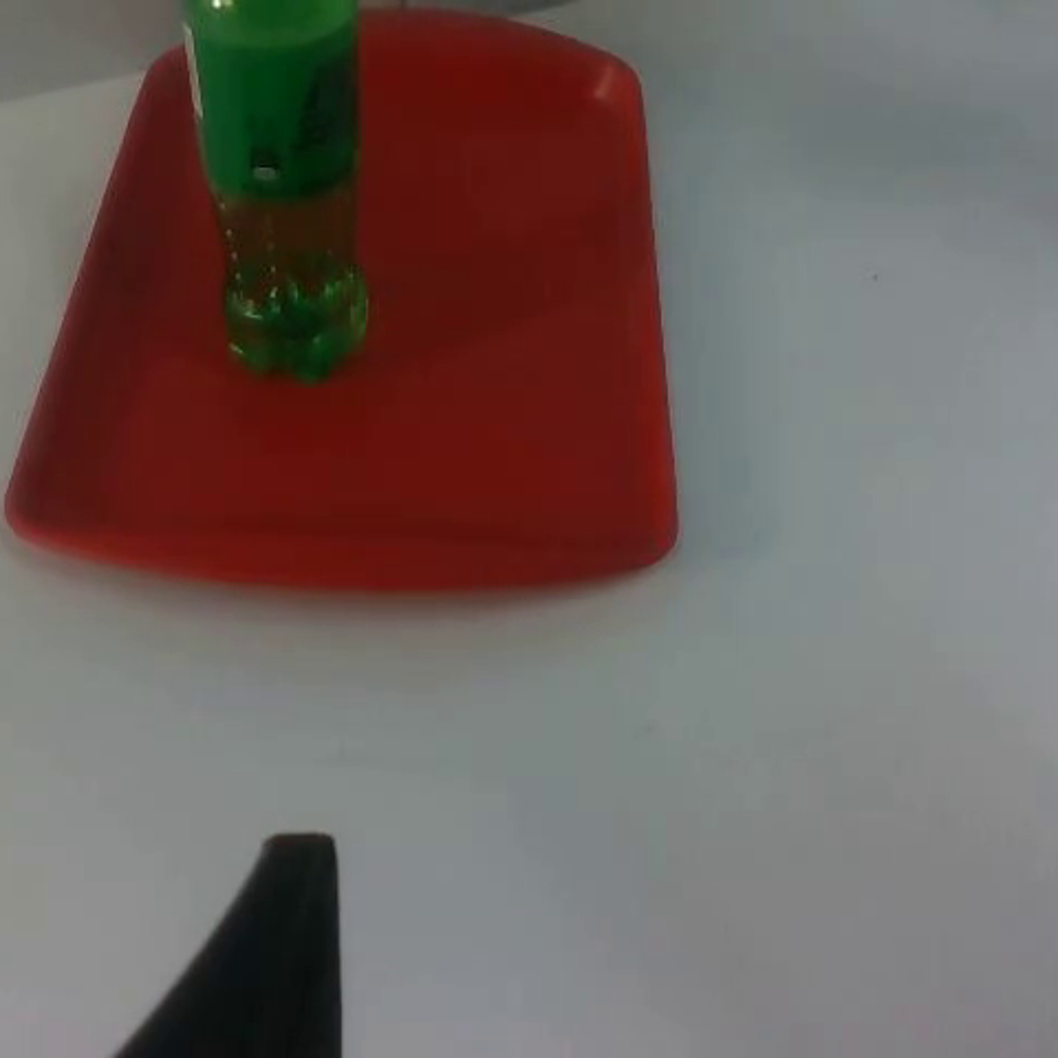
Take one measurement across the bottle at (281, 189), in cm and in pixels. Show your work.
Real span ≈ 5.3 cm
Opposite edges: (212, 192), (353, 186)
Apparent span = √((353 - 212)² + (192 - 186)²) = 141 px
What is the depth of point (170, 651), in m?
0.49
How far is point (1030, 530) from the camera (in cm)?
51.8
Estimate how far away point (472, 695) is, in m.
0.47
